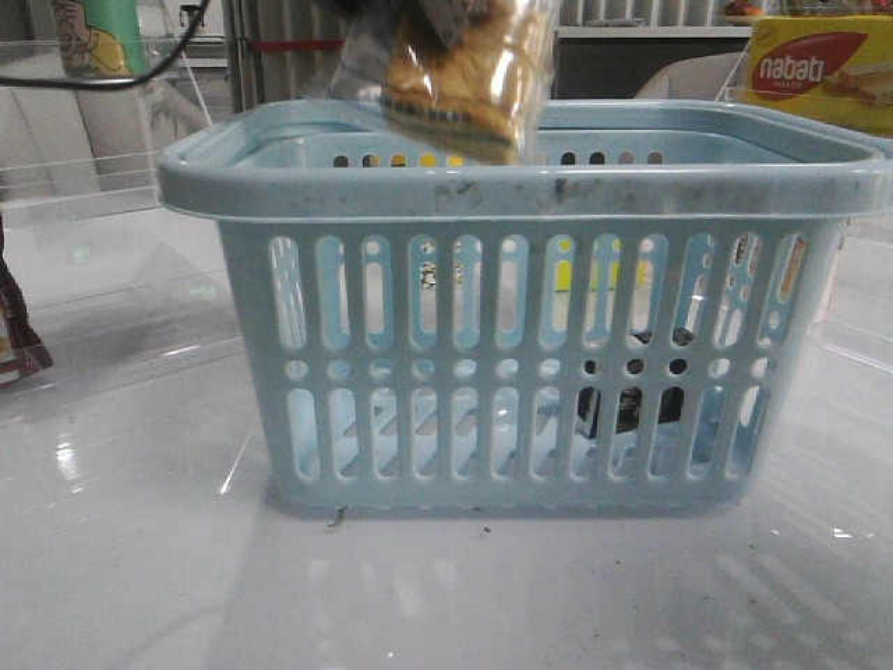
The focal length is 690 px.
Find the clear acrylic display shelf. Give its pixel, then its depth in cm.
(843, 88), 58.4 cm
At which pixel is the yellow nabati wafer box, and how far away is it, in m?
(835, 67), 0.586 m
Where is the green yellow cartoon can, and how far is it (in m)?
(96, 39), 0.571 m
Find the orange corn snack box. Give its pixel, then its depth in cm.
(790, 277), 29.3 cm
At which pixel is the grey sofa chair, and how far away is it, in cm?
(706, 77), 162.5 cm
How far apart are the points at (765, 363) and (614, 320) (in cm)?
7.6
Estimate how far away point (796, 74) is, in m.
0.61
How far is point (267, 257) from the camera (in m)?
0.28
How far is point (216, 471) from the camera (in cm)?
39.2
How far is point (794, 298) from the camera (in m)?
0.30
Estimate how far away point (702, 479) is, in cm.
34.1
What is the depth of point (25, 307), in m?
0.48
